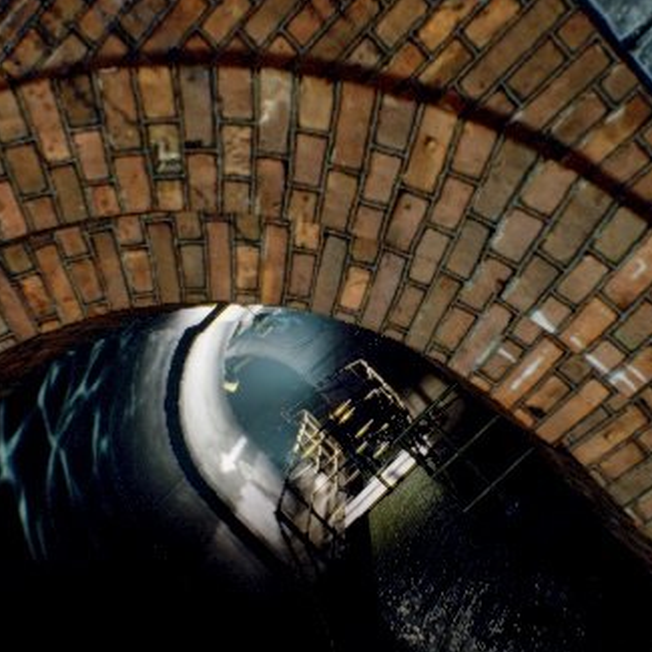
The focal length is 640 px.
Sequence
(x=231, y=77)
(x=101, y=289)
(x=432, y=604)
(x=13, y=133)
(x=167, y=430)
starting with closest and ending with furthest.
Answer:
1. (x=231, y=77)
2. (x=13, y=133)
3. (x=101, y=289)
4. (x=432, y=604)
5. (x=167, y=430)

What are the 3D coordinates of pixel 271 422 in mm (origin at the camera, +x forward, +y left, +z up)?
(30672, 2502, -4694)

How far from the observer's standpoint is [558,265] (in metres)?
1.77

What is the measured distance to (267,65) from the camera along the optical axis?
1.97 m

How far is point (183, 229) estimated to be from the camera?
6.91 ft

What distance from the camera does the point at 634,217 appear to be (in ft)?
5.50

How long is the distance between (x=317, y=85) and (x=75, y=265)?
989 mm

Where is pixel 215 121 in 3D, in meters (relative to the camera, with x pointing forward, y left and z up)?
(1.89, 0.30, 0.57)

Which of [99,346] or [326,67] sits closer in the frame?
[326,67]

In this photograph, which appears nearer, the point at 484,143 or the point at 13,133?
the point at 484,143

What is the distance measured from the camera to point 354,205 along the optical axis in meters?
1.87

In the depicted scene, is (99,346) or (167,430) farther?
(167,430)

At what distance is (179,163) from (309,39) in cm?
52

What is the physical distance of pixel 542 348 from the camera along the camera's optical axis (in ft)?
6.44

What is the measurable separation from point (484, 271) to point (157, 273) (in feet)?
3.45

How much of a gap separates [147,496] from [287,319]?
1060cm

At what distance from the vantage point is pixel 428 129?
1761 millimetres

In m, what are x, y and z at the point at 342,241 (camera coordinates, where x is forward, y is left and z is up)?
(2.02, -0.06, 0.26)

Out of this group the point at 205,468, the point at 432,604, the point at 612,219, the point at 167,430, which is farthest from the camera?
the point at 205,468

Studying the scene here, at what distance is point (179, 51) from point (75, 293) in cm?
83

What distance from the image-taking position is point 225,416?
14.1 m

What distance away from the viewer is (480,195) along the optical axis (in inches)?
69.8

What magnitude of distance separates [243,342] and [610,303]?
18.0 m
